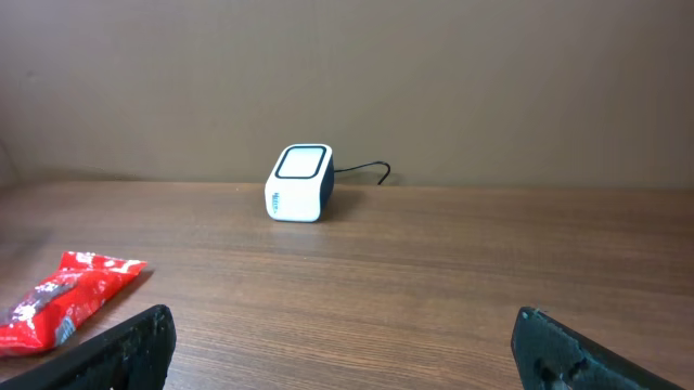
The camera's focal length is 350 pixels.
Operator: Assess if point (344, 290) is at a larger distance from the camera than point (215, 131).
Robot: no
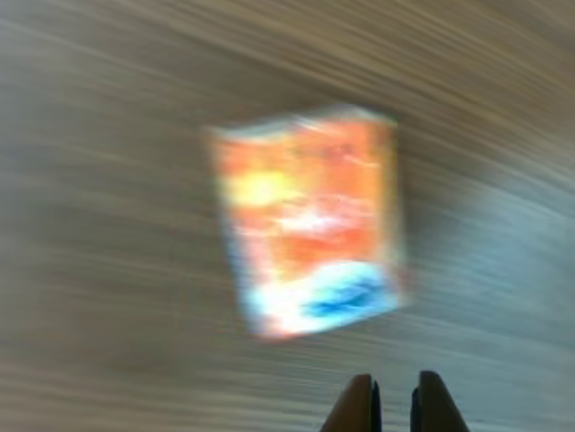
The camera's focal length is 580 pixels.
Operator: Assess if the orange box at pixel (308, 224) is at a larger distance from the camera than point (192, 411).
Robot: no
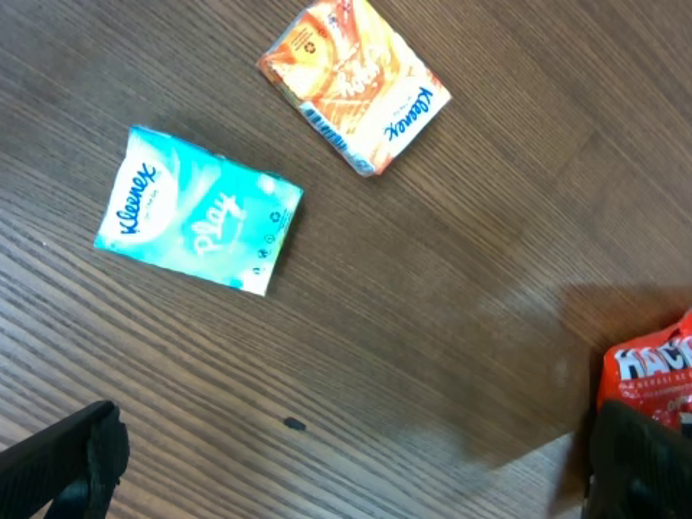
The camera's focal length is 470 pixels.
Operator: Assess if point (304, 169) is at a larger distance from the camera than the Kleenex pack at pixel (198, 212).
Robot: yes
